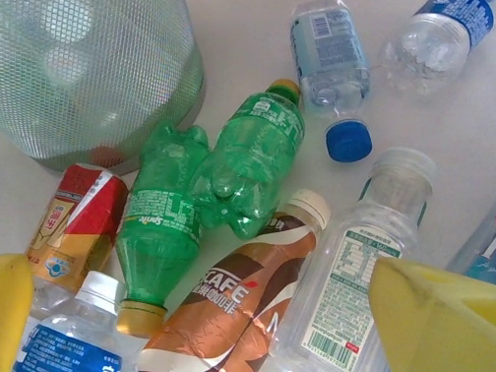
Q: tcp to the blue cap at (349, 145) along the approach axis, how far
A: 18.9 centimeters
Q: How far to the left or right of where the gripper is pointing is the blue cap at (349, 145)?
A: right: 11.3 centimeters
